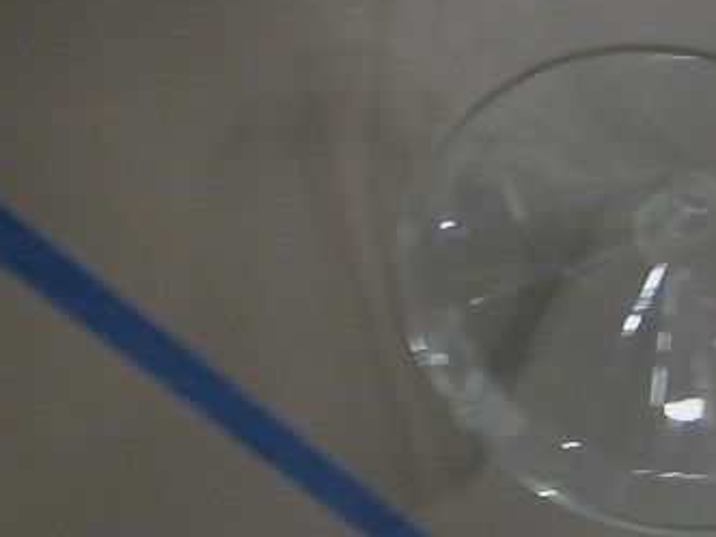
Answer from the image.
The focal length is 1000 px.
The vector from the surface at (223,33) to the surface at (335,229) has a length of 53 mm.
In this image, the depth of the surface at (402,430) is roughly 253 mm.
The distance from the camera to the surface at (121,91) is 207 mm.
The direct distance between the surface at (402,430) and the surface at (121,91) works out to 108 mm.
